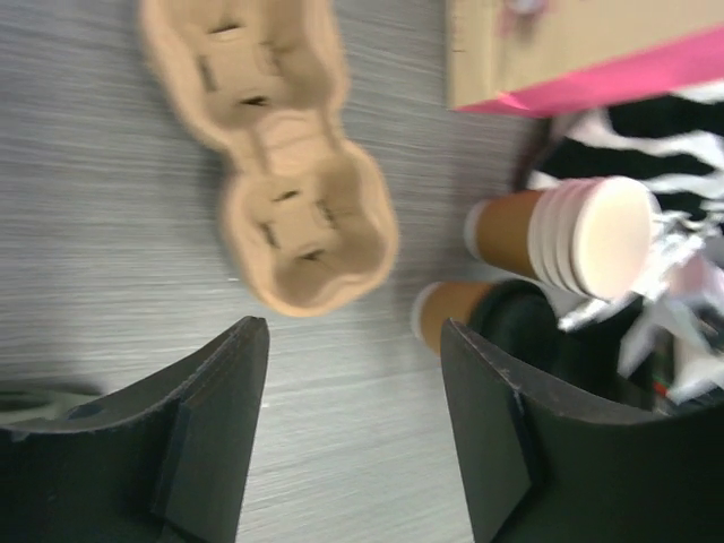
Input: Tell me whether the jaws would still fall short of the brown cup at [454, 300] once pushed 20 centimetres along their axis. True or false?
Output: false
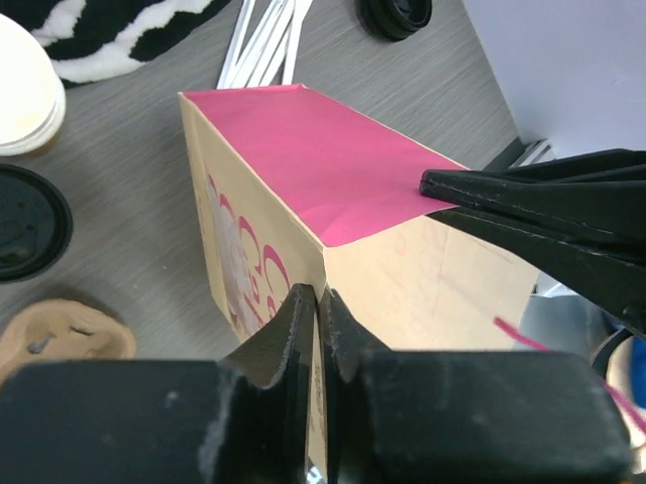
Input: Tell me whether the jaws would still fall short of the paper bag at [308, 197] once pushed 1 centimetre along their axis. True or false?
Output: true
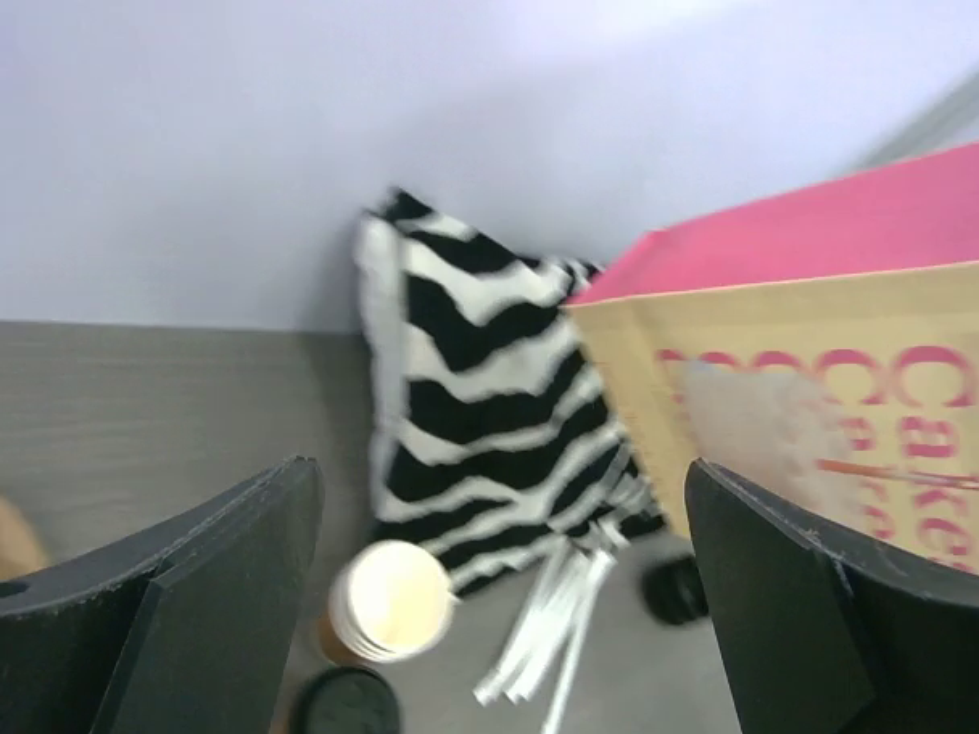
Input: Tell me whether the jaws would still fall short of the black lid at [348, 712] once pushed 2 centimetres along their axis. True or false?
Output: true
